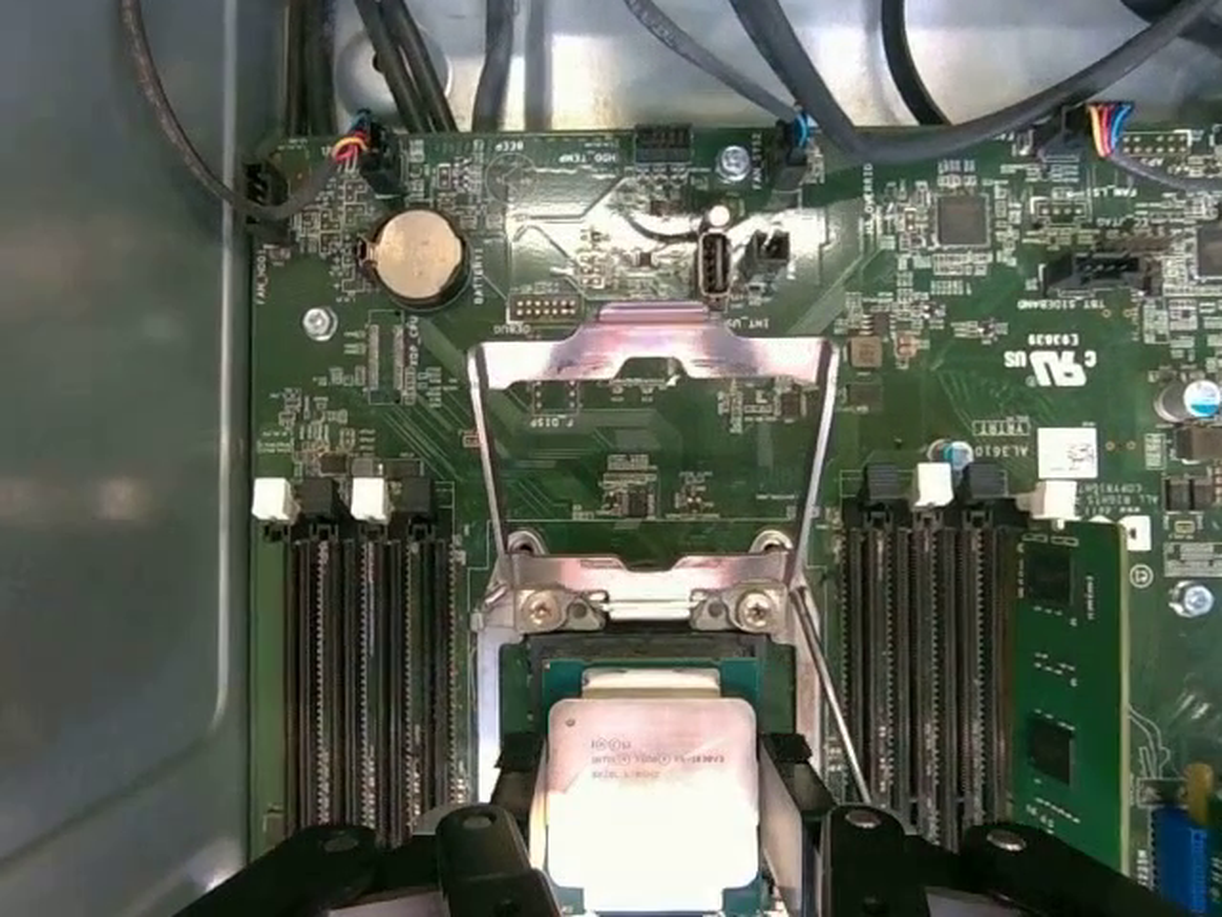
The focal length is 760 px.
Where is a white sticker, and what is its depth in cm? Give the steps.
Location: (1066, 449)
Endpoints: (1037, 453), (1096, 453)
Span in the image = 1096 - 1037 = 59 px
Real span ~ 1.3 cm
Distance from the camera = focal length * real span / span in the image = 760 * 1.3 / 59 = 16.7 cm
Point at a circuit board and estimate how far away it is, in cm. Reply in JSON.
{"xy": [965, 304], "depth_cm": 17.0}
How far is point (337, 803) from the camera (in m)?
0.168
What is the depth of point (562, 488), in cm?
17.0
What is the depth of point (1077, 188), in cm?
17.0
